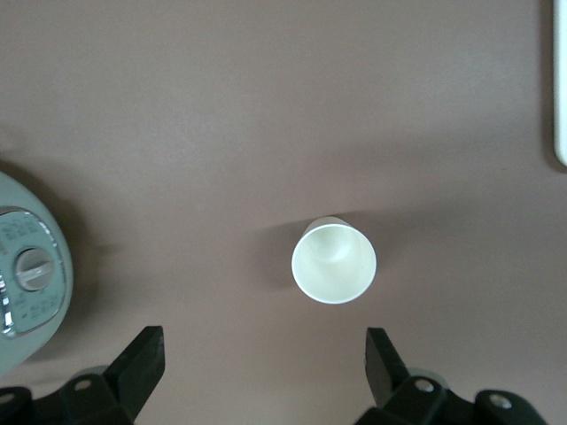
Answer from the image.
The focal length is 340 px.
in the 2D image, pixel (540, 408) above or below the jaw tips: Below.
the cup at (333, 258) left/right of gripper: Right.
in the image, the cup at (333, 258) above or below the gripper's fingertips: Above.
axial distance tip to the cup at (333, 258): 0.232 m.
